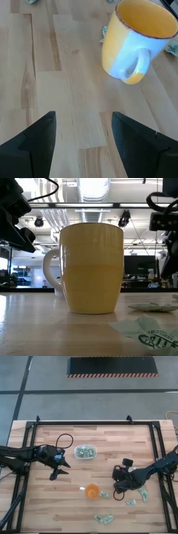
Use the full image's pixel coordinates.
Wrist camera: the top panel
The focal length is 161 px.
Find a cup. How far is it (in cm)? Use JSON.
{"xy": [138, 40], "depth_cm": 19.1}
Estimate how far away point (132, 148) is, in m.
0.078
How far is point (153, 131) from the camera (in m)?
0.075
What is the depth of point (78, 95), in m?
0.249
